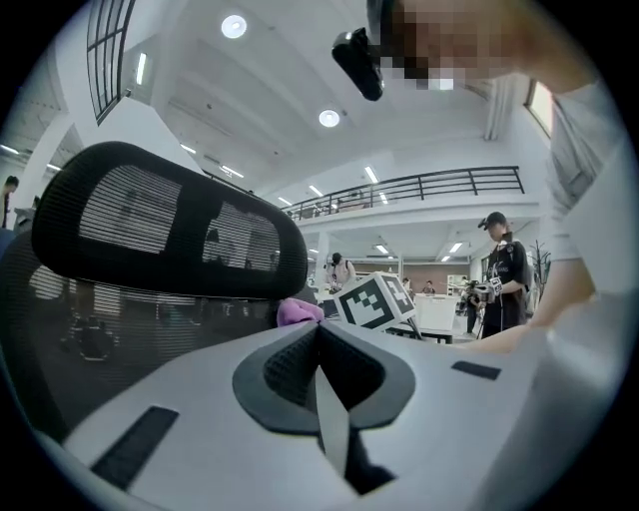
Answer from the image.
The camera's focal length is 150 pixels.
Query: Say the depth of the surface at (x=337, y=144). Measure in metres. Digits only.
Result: 4.44
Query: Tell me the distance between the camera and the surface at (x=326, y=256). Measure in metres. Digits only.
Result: 3.99
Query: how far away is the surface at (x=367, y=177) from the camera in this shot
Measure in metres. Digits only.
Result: 5.73
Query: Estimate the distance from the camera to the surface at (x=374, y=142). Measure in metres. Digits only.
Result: 3.86
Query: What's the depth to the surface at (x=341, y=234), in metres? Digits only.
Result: 4.22
